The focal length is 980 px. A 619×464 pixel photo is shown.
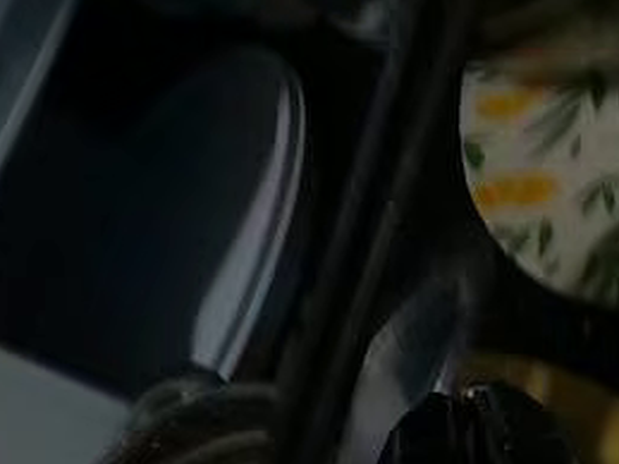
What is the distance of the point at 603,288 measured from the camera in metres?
0.182

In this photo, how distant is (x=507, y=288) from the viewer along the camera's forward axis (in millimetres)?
208

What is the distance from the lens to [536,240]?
0.672 feet

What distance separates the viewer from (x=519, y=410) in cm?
8.9

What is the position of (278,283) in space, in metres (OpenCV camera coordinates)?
(-0.009, 0.016, 0.291)

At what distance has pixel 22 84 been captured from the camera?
26.2 cm

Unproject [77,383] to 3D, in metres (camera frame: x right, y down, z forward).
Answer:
(-0.064, 0.042, 0.266)

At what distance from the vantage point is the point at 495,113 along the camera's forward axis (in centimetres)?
24.4

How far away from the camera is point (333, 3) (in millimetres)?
204

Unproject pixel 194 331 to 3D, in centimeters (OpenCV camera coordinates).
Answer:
(-3.6, 3.1, 30.0)

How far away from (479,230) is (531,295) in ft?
0.101

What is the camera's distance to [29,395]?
0.861ft

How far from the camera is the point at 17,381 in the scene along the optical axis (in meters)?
0.260

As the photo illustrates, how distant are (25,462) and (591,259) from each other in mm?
170

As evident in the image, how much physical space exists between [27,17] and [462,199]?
127mm

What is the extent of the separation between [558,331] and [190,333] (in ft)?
0.469

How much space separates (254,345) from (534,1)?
146 mm
